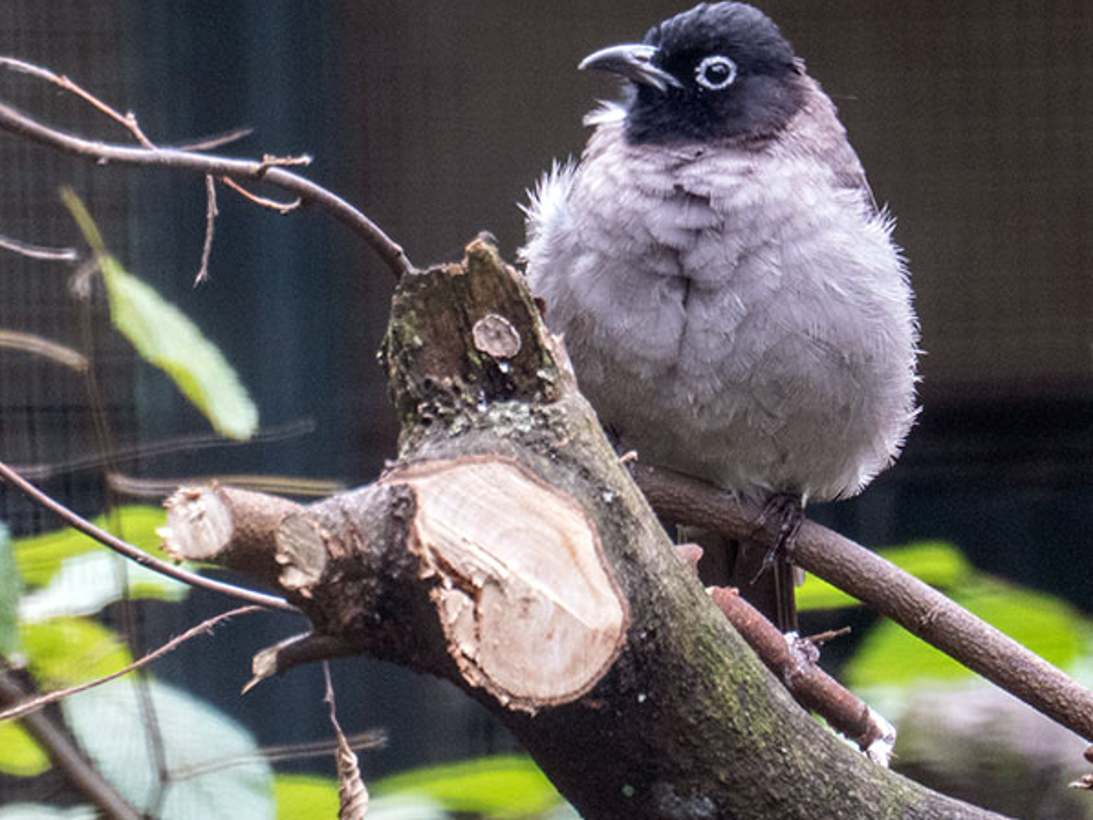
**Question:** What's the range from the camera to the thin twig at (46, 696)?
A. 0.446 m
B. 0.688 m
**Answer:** A

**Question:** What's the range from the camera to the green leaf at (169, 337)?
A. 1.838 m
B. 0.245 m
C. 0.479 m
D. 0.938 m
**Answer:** C

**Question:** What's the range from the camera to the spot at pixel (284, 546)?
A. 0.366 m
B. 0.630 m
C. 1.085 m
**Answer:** A

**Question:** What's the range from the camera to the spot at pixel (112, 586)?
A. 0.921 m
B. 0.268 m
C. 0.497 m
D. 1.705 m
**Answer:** C

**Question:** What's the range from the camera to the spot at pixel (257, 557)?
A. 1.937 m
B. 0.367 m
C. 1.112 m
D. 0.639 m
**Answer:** B

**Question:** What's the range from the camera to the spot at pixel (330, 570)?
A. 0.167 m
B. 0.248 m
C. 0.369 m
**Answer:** C

